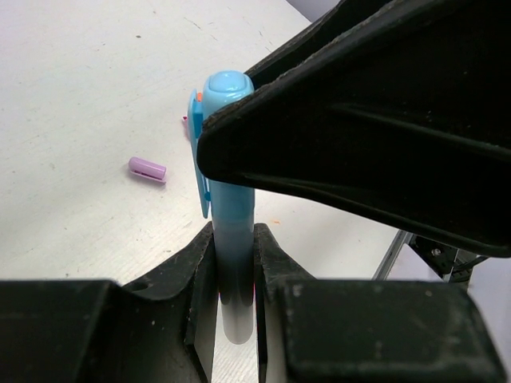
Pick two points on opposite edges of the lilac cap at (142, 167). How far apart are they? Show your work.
Physical span ≈ 4.0 cm
Endpoints: (129, 163), (164, 175)
Apparent span = √((164 − 129)² + (175 − 163)²) = 37 px
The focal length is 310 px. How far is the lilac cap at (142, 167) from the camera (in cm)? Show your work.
Distance = focal length × physical span / apparent span = 310 × 4.0 / 37 = 33.5 cm
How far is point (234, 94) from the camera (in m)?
0.08
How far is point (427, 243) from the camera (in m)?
0.47
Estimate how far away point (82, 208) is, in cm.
31.7
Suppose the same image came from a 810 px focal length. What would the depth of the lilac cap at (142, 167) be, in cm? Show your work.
Distance = focal length × physical span / apparent span = 810 × 4.0 / 37 = 87.6 cm
